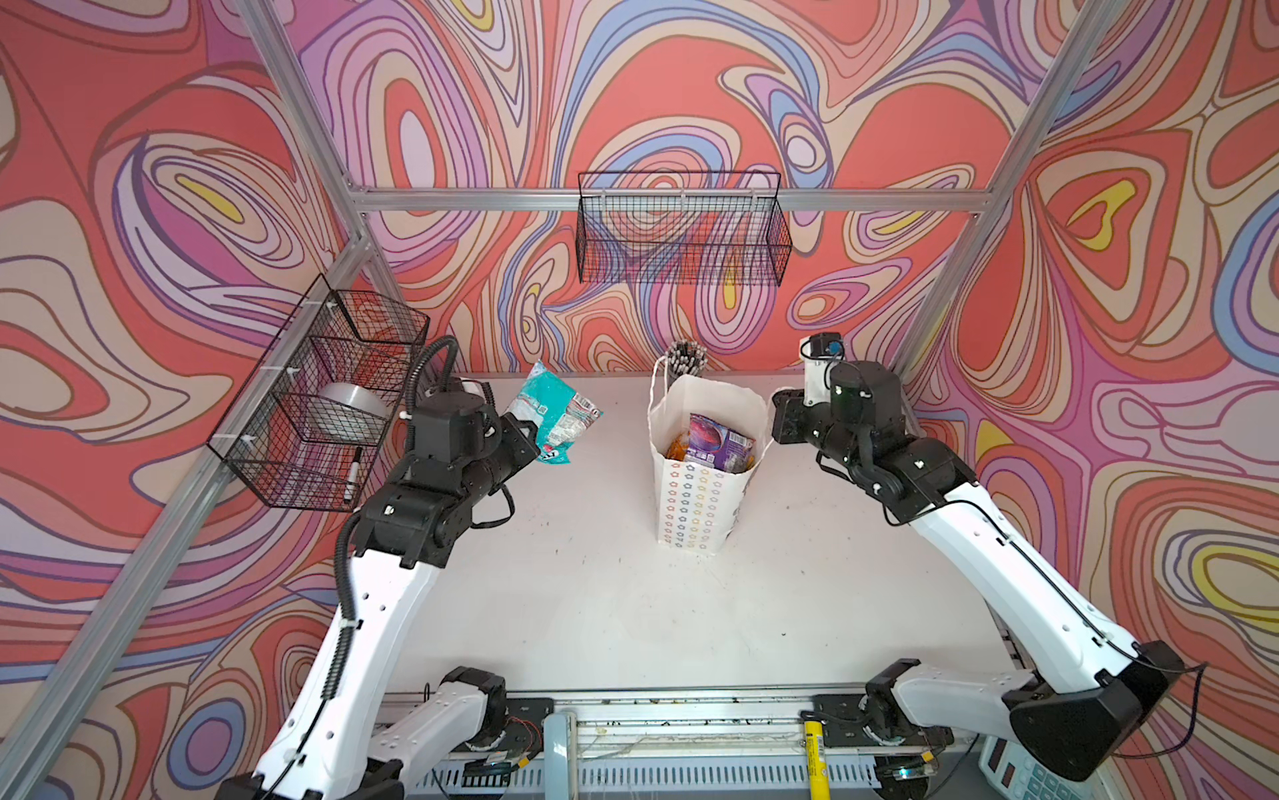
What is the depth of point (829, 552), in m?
0.931
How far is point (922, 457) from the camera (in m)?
0.496
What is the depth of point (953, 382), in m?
1.069
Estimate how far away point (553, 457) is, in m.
0.699
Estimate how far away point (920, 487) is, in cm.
47.7
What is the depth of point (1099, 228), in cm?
72.0
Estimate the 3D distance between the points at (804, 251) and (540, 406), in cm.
68.4
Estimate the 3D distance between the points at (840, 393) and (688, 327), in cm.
69.1
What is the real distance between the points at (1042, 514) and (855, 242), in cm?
61.6
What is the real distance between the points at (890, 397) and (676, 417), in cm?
45.4
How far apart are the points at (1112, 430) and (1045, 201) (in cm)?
40.4
